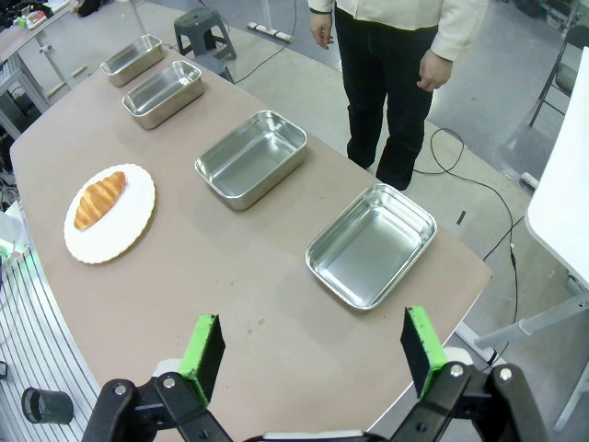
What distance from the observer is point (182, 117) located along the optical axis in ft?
2.32

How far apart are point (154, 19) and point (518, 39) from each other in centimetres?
365.7

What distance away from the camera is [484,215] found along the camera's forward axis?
150.7cm

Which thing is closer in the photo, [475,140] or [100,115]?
[100,115]

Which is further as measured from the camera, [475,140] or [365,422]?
[475,140]

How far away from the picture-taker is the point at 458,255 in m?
0.51

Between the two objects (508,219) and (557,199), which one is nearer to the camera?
(557,199)

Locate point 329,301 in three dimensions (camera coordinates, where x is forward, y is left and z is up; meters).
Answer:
(0.489, -0.052, -0.111)

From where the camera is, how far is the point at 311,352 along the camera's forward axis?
45.6 cm

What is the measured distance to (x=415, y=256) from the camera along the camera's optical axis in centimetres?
46.0

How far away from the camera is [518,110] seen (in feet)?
5.97

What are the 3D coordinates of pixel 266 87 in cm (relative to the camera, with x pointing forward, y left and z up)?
(210.2, 19.4, 94.9)

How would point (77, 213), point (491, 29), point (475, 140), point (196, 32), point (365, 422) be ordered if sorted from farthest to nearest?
point (491, 29) > point (196, 32) > point (475, 140) > point (77, 213) > point (365, 422)

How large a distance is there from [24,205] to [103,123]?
0.30m

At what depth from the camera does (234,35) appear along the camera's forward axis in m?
2.49

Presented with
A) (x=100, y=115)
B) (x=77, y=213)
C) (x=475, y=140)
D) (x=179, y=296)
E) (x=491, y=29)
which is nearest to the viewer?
(x=179, y=296)

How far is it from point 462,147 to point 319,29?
3.881 feet

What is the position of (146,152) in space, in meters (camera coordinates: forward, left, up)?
(0.669, 0.326, 0.165)

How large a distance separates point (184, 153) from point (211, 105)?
146mm

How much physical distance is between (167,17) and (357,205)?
3405 mm

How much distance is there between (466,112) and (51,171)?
7.033 feet

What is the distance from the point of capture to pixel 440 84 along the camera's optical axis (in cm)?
81.7

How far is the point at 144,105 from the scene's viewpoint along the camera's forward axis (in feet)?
2.42
